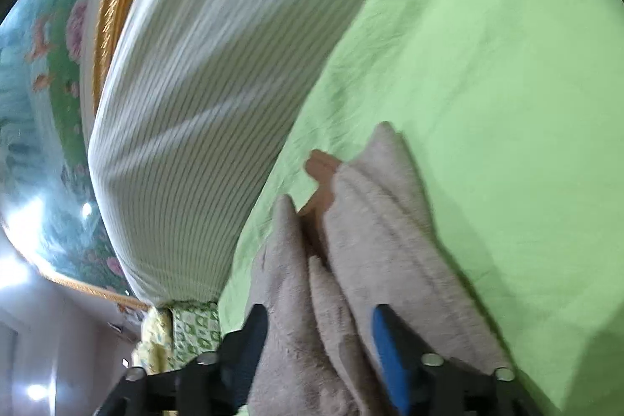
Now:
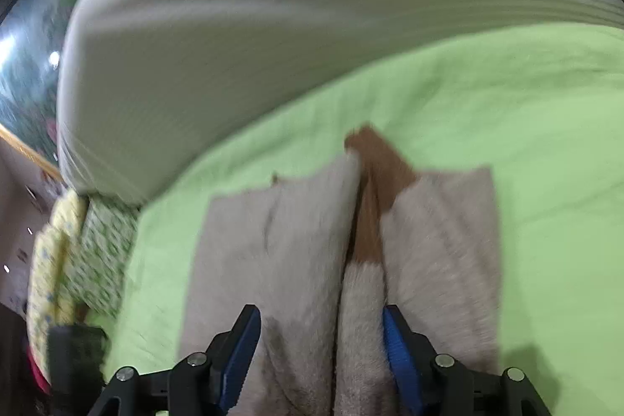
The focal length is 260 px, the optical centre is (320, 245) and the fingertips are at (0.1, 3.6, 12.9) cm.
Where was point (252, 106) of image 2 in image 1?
[252, 182]
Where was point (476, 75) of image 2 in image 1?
[359, 62]
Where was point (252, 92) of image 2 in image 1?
[246, 172]
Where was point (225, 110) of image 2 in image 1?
[236, 194]
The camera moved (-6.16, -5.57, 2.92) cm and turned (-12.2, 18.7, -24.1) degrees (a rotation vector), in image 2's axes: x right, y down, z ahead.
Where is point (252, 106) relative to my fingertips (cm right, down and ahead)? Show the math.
Match in image 1: (252, 182)
Lens distortion: too large to triangulate
Depth ~ 25.2 cm
Right of the camera ~ -7.5 cm
Down from the camera ~ -15.5 cm
Offset = (right, down, depth) - fingertips = (-7.5, -15.5, 25.2) - (0.1, 3.6, 12.9) = (-7.6, -19.1, 12.3) cm
Would closing now pinch that exact spot? no
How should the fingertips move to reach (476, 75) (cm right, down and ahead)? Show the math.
Match in image 1: (359, 62)
Lens distortion: too large to triangulate
Depth ~ 12.9 cm
Right of the camera ~ 11.1 cm
Down from the camera ~ -12.1 cm
Offset = (right, down, depth) - fingertips = (11.1, -12.1, 12.9) - (0.1, 3.6, 12.9) = (11.0, -15.7, 0.0) cm
Would closing now pinch that exact spot? no
